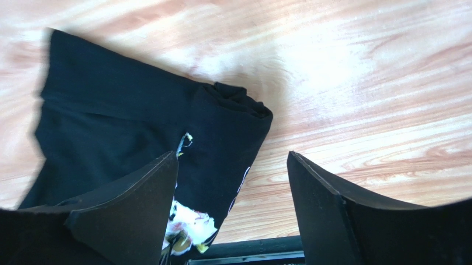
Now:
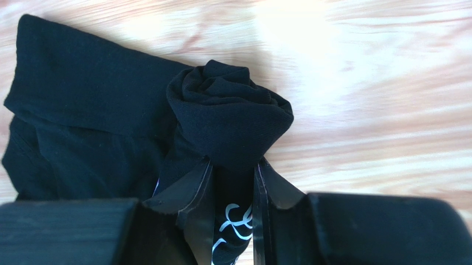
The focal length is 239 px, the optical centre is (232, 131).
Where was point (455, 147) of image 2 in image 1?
[387, 129]
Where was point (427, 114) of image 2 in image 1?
[364, 107]
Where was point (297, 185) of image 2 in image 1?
[278, 167]
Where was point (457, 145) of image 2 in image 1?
[389, 128]
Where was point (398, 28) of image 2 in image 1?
[334, 49]
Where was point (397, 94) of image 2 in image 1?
[341, 94]
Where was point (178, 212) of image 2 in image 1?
on the gripper
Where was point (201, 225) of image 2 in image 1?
on the gripper
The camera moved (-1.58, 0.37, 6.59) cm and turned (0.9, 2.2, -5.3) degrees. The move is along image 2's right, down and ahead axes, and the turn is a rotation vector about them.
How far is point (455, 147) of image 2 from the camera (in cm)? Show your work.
Same point in image 1: (387, 129)
Lens distortion: small
With the camera's turn undone = (387, 129) rotated by (-0.9, -2.2, 5.3) degrees = (374, 146)
Disparity in x = 374 - 455 = -81 px
Pixels from centre = 374 - 232 = 142 px
Depth = (focal length * move right - pixels from centre * move ahead) / disparity = (239 * (-1.58) - 142 * 6.59) / (-81) = (-377.62 - 935.78) / (-81) = -1313.4 / (-81) = 16.2 cm
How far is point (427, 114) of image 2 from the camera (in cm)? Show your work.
Same point in image 1: (364, 107)
Lens distortion: small
With the camera's turn undone = (364, 107) rotated by (-0.9, -2.2, 5.3) degrees = (354, 123)
Disparity in x = 354 - 427 = -73 px
Pixels from centre = 354 - 232 = 122 px
Depth = (focal length * move right - pixels from centre * move ahead) / disparity = (239 * (-1.58) - 122 * 6.59) / (-73) = (-377.62 - 803.98) / (-73) = -1181.6 / (-73) = 16.2 cm
